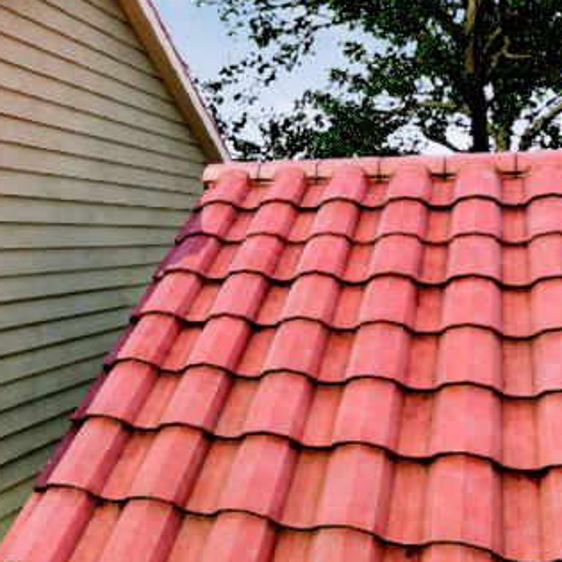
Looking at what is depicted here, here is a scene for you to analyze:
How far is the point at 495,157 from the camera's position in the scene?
4505mm

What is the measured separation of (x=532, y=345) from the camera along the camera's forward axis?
336 cm

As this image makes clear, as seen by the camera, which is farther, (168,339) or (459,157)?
(459,157)

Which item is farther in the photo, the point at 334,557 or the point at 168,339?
the point at 168,339

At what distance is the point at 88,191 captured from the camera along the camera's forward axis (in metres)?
6.57

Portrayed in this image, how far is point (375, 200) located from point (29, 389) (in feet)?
12.8

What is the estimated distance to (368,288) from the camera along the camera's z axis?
3970 mm

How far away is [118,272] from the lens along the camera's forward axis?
23.5ft

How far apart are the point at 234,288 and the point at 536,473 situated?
7.61ft

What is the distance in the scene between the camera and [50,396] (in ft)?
20.5

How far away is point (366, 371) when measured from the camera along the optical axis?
3.43 m

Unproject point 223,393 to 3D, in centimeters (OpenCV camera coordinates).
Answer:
(-34, 69, 370)

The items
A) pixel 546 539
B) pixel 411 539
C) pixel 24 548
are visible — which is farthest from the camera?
pixel 24 548

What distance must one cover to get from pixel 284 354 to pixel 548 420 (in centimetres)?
159

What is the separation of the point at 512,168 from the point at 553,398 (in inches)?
83.4

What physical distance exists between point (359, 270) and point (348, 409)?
1.17m

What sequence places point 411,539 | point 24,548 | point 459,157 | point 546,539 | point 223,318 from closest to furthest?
point 546,539
point 411,539
point 24,548
point 223,318
point 459,157

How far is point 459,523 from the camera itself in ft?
8.97

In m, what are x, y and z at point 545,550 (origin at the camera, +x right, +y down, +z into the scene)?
(1.22, 1.22, 2.62)

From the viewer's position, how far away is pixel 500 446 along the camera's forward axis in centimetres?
299

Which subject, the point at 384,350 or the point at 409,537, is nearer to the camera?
the point at 409,537

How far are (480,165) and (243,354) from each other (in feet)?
8.07

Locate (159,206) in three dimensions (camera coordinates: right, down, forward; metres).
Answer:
(-1.61, -1.05, 7.87)
